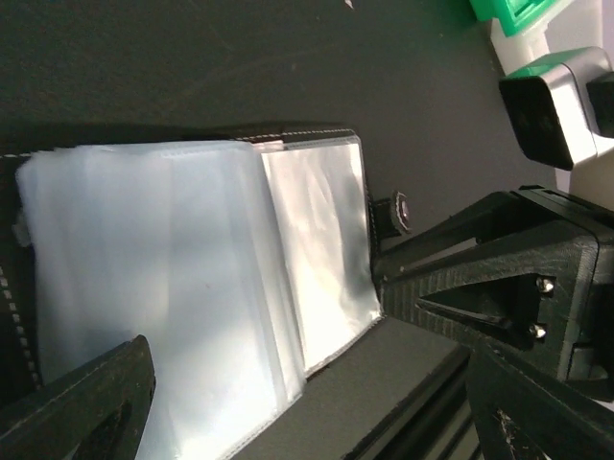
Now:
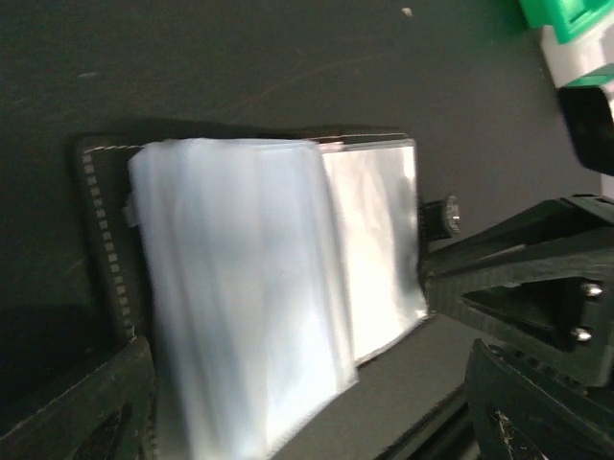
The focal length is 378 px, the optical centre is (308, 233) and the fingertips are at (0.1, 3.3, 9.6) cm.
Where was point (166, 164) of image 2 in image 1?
[58, 175]
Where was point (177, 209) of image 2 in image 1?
[73, 224]
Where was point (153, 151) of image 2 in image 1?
[41, 162]
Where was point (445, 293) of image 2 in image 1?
[400, 298]
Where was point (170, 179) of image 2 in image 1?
[63, 191]
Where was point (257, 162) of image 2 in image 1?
[174, 167]
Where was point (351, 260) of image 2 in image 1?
[298, 264]
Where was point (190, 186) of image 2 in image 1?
[87, 197]
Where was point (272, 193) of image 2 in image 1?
[193, 199]
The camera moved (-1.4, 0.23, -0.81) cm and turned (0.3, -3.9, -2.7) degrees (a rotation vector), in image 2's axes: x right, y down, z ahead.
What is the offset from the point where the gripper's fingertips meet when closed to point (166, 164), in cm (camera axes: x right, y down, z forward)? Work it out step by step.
Match in image 1: (58, 175)
Lens distortion: small
With the camera's turn undone = (58, 175) rotated by (-0.3, 3.9, 2.7) degrees = (96, 169)
Parallax in x = 96 - 166 = -70 px
Pixels from centre = 96 - 308 = -212 px
Depth = (focal length × move right - pixels from centre × move ahead) / parallax = (378 × (-1.4) - (-212) × (-0.81)) / (-70) = (-529.2 - 171.72) / (-70) = -700.92 / (-70) = 10.0 cm
Right of the camera = (x - centre x) × depth / focal length = (166 - 308) × 10.0 / 378 = -3.8 cm
Down from the camera = (y - centre y) × depth / focal length = (164 - 233) × 10.0 / 378 = -1.8 cm
Offset = (right, down, depth) - fingertips = (-3.8, -1.8, 10.0) - (0.1, 3.3, 9.6) = (-3.9, -5.1, 0.4) cm
If I closed now, would that point be between the fingertips? no
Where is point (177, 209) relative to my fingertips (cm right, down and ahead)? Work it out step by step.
Match in image 1: (73, 224)
Lens distortion: small
With the camera's turn undone = (73, 224) rotated by (-0.3, 3.9, 2.7) degrees = (108, 216)
Parallax in x = 108 - 177 = -69 px
Pixels from centre = 108 - 308 = -200 px
Depth = (focal length × move right - pixels from centre × move ahead) / parallax = (378 × (-1.4) - (-200) × (-0.81)) / (-69) = (-529.2 - 162) / (-69) = -691.2 / (-69) = 10.0 cm
Right of the camera = (x - centre x) × depth / focal length = (177 - 308) × 10.0 / 378 = -3.5 cm
Down from the camera = (y - centre y) × depth / focal length = (209 - 233) × 10.0 / 378 = -0.6 cm
Offset = (right, down, depth) - fingertips = (-3.5, -0.6, 10.0) - (0.1, 3.3, 9.6) = (-3.6, -3.9, 0.4) cm
If I closed now, would that point be between the fingertips? no
